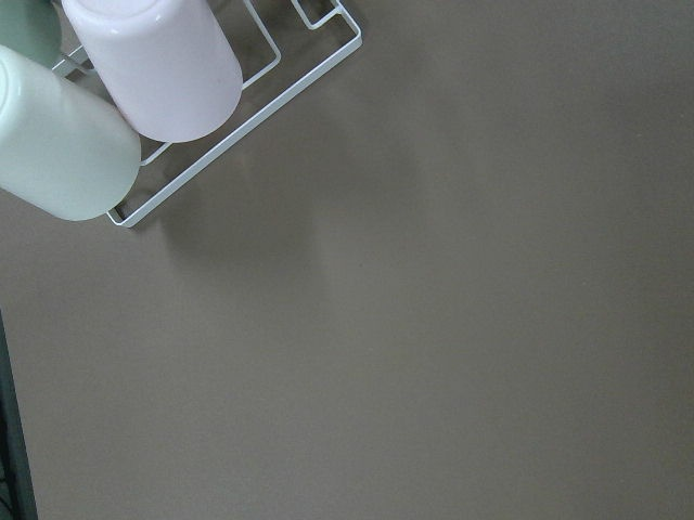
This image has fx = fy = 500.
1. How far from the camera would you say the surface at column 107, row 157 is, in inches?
It's roughly 10.8 in from the lens.
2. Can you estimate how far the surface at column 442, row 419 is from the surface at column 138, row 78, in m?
Estimated: 0.284 m.
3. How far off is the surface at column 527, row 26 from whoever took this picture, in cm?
It's roughly 36.1 cm from the lens.
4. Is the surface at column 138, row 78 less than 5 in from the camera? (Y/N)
N
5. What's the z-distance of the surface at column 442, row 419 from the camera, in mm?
I'd say 356 mm.
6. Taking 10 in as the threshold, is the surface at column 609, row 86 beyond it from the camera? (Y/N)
Y
